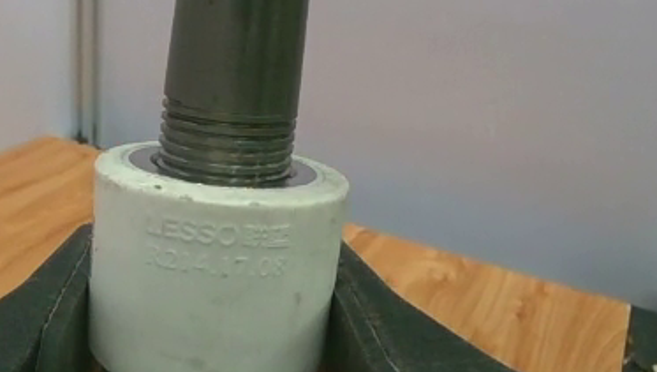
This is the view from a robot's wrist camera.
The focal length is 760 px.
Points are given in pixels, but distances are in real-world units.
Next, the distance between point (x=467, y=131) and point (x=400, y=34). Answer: About 0.124 meters.
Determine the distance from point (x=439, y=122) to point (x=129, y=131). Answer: The distance is about 0.418 meters.
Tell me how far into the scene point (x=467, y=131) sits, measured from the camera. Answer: Approximately 0.826 meters.
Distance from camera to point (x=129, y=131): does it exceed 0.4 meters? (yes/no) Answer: Yes.
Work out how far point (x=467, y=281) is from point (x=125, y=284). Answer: About 0.667 meters, straight-line.
